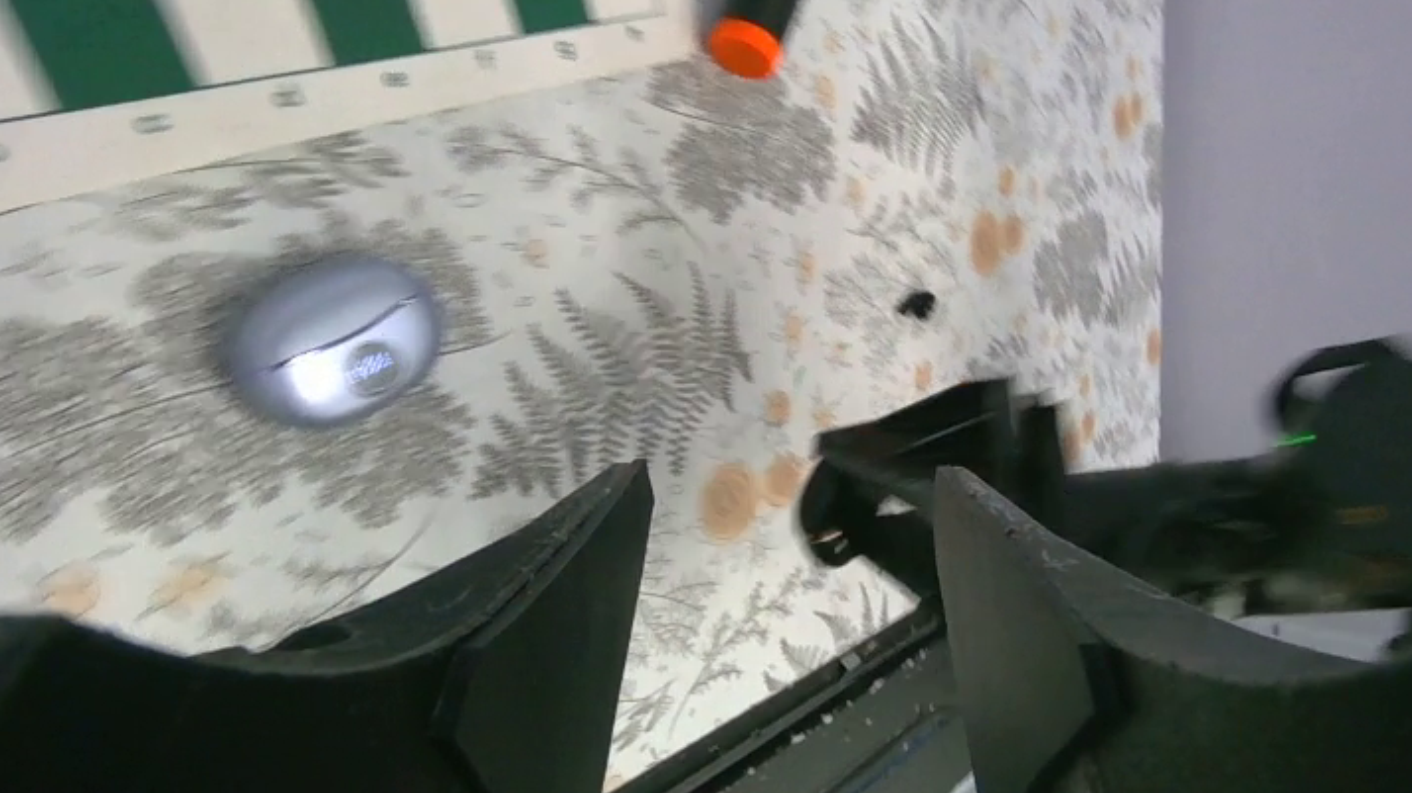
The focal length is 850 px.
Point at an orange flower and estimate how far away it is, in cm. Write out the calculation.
Location: (728, 491)
Endpoints: (728, 463), (728, 540)
Span in the image = 540 − 463 = 77 px
Real span ≈ 3.9 cm
Distance = focal length × real span ÷ span in the image = 850 × 3.9 ÷ 77 = 43.1 cm
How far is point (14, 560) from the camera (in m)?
0.225
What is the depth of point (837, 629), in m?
0.500
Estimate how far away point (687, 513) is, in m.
0.406
